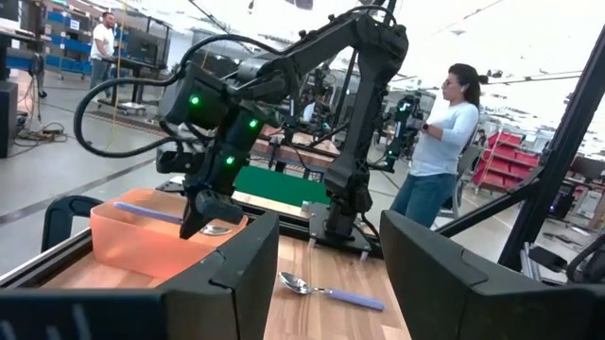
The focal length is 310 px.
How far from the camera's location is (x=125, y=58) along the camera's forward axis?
4.666 m

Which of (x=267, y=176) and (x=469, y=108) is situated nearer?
(x=267, y=176)

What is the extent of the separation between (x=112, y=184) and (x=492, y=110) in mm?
4816

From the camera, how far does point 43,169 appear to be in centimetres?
256.2

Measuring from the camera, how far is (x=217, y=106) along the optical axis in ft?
1.240

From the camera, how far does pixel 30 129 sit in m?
3.243

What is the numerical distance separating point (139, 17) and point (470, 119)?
189.18 inches

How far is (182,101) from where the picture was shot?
0.349m

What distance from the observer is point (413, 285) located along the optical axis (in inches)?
3.18

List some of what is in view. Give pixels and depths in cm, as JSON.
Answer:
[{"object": "handle", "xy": [144, 212], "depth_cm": 47.1}]

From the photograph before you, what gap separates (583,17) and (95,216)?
4.968m

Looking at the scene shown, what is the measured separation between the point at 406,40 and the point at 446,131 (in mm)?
1696

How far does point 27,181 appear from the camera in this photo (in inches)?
89.91

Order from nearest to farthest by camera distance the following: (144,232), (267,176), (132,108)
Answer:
(144,232)
(267,176)
(132,108)

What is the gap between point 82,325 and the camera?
0.114 ft

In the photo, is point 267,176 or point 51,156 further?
point 51,156

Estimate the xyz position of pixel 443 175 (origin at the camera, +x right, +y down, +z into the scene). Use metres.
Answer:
(0.962, 0.016, 2.109)

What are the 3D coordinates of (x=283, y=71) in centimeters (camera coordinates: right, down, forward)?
(-2.9, -13.7, 41.2)
